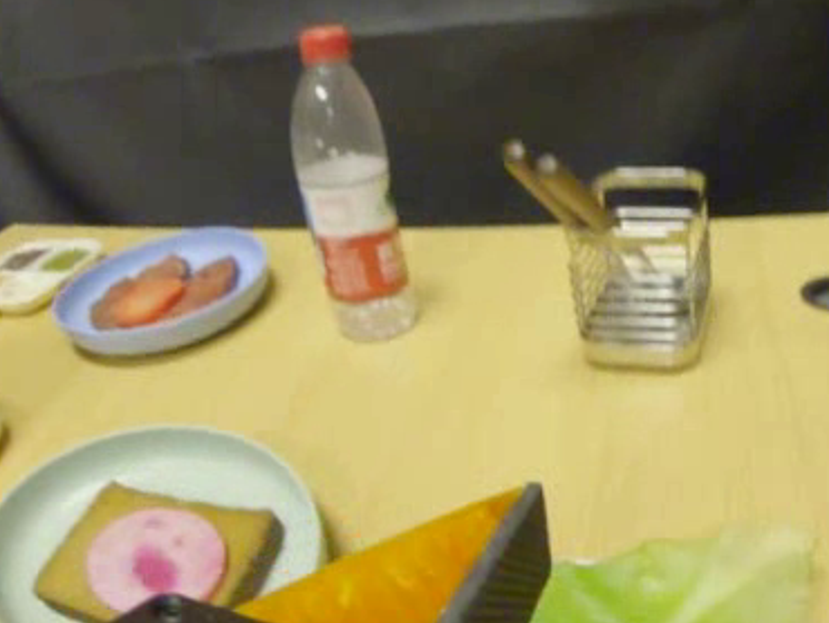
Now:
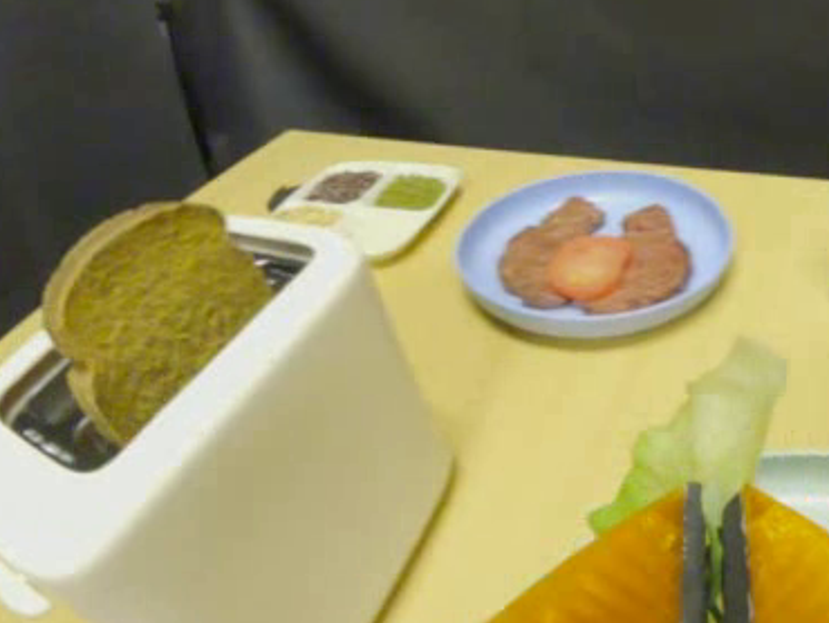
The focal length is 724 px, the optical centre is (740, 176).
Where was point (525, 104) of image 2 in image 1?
[190, 186]
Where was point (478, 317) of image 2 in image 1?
[67, 343]
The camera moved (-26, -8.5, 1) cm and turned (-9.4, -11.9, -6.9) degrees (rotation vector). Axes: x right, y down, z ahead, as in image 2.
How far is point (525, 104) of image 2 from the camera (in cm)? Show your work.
Same point in image 1: (190, 186)
Lens distortion: too large to triangulate
Depth ≈ 78.2 cm
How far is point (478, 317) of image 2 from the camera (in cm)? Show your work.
Same point in image 1: (67, 343)
Lens distortion: too large to triangulate
Depth ≈ 46.2 cm
